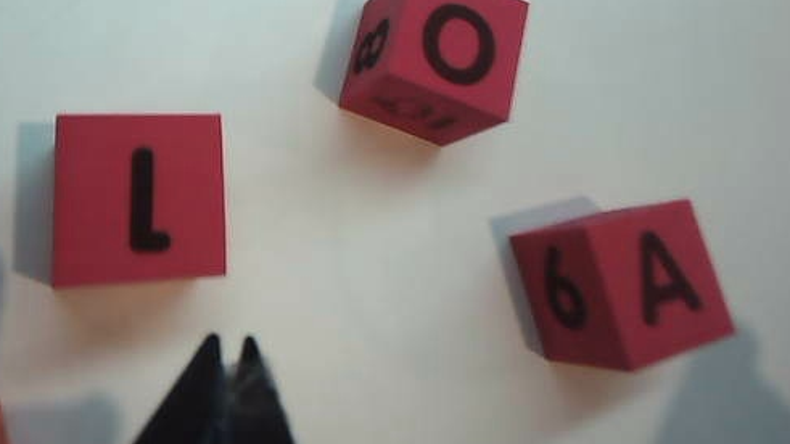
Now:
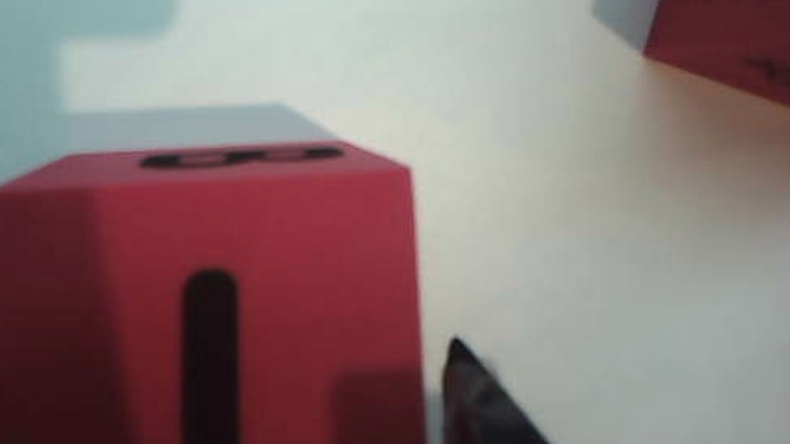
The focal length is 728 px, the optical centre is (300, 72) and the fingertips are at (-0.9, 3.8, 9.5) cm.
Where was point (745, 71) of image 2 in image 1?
[376, 108]
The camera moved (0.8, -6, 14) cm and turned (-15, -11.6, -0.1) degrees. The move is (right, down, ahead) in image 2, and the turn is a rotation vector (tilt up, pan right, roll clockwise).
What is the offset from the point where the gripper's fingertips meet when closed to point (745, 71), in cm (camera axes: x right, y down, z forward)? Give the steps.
Same point in image 1: (376, 108)
Lens distortion: small
Corrected for the turn = (376, 108) rotated by (15, 11.6, 0.1) degrees = (535, -88)
Parallax in x = 535 - 745 = -210 px
Pixels from centre = 535 - 300 = 235 px
Depth = (focal length * move right - pixels from centre * move ahead) / parallax = (728 * 0.8 - 235 * 14) / (-210) = (582.4 - 3290) / (-210) = -2707.6 / (-210) = 12.9 cm
Right of the camera = (x - centre x) * depth / focal length = (745 - 300) * 12.9 / 728 = 7.9 cm
Down from the camera = (y - centre y) * depth / focal length = (71 - 72) * 12.9 / 728 = 0.0 cm
Offset = (right, down, depth) - fingertips = (7.9, 0.0, 12.9) - (-0.9, 3.8, 9.5) = (8.8, -3.8, 3.4) cm
Would closing now pinch that exact spot? no
